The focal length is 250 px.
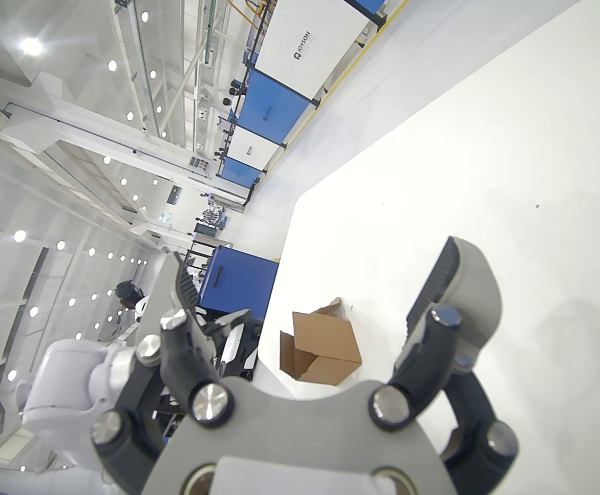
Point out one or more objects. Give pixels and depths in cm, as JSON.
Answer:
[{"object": "white table", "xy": [475, 158], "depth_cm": 33.0}, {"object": "brown cardboard carton", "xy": [321, 353], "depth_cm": 38.3}]

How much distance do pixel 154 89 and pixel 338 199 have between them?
633.3cm

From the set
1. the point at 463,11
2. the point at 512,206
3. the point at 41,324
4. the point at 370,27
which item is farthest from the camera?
the point at 41,324

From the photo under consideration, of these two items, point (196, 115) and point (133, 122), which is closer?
point (133, 122)

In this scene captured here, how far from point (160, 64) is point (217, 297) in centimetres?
569.9

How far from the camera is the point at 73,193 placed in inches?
174.26

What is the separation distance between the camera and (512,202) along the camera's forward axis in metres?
0.272

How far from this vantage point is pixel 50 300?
4.634 metres

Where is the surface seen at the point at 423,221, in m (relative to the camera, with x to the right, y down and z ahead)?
(0.193, -0.040, 0.379)

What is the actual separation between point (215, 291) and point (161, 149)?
3.536m

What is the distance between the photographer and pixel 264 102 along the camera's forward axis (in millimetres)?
3952

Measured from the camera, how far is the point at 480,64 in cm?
118.6

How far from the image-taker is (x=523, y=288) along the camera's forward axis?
0.238m

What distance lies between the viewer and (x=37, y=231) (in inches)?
155.92

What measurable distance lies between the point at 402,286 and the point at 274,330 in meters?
0.472

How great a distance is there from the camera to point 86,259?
5414mm

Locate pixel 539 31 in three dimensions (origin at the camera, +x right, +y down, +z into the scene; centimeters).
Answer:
(31.9, -28.7, 28.8)

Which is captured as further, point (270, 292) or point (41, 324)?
point (41, 324)
